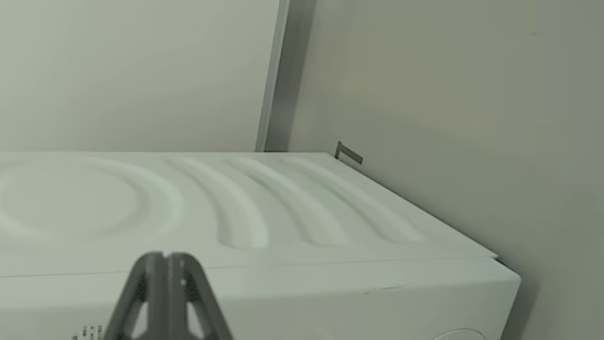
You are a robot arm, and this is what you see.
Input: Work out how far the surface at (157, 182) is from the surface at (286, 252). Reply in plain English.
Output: The distance of the surface at (157, 182) from the surface at (286, 252) is about 6.7 inches.
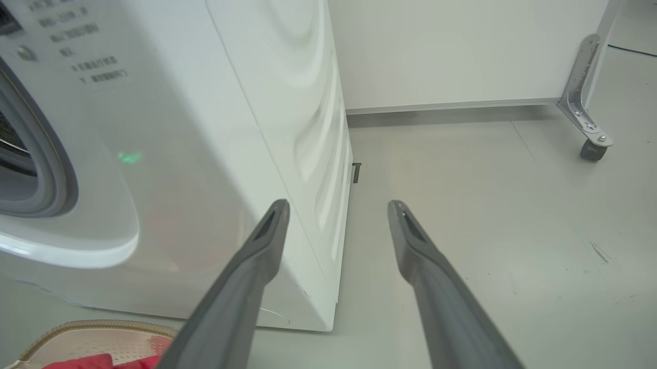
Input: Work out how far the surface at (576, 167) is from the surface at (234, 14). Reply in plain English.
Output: The distance of the surface at (576, 167) from the surface at (234, 14) is about 28.8 inches.
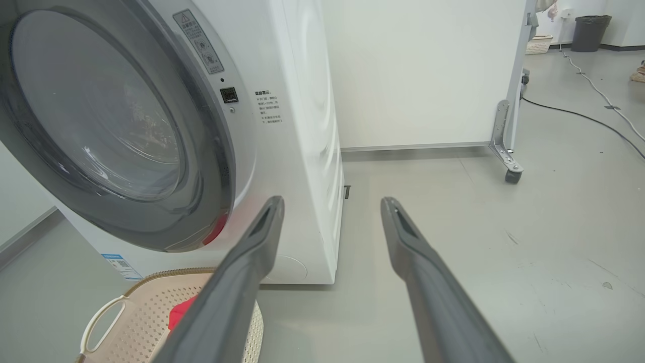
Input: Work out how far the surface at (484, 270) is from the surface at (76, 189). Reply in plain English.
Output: The distance of the surface at (484, 270) from the surface at (76, 189) is about 33.4 inches.
